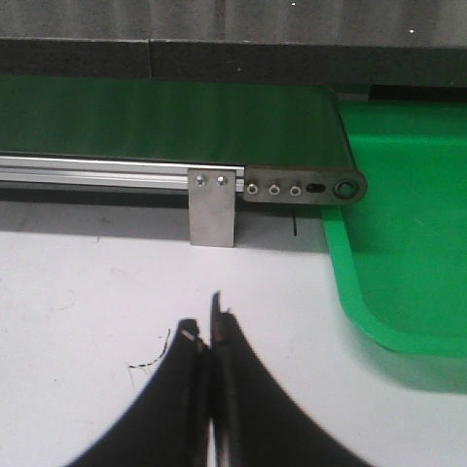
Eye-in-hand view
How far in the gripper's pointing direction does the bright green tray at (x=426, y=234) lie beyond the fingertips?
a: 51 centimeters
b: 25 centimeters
b
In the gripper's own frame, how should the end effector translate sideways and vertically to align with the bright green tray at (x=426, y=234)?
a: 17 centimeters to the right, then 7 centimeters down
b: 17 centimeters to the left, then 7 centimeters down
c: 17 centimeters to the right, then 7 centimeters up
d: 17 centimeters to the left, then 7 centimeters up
a
